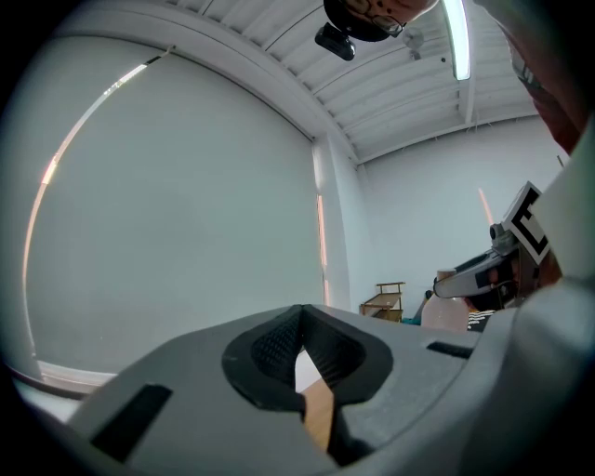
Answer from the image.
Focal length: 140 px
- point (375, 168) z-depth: 7 feet
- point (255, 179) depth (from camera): 3 feet
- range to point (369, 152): 6 feet
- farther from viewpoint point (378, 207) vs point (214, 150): Point (378, 207)
